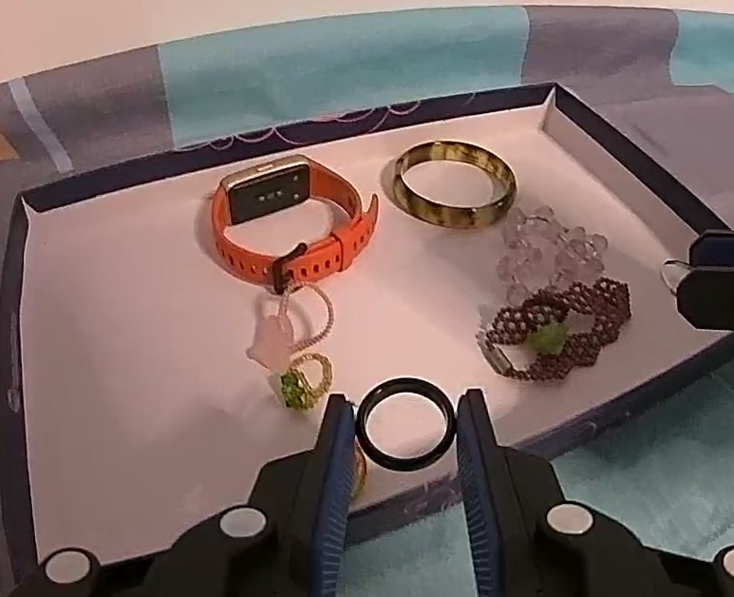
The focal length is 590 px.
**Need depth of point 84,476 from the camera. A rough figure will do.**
The depth is 7 in.

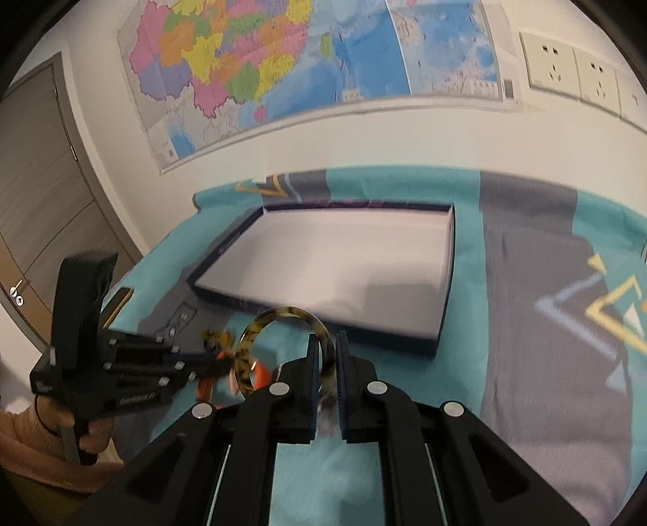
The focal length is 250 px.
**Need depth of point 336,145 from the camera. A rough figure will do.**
The depth is 15 in.

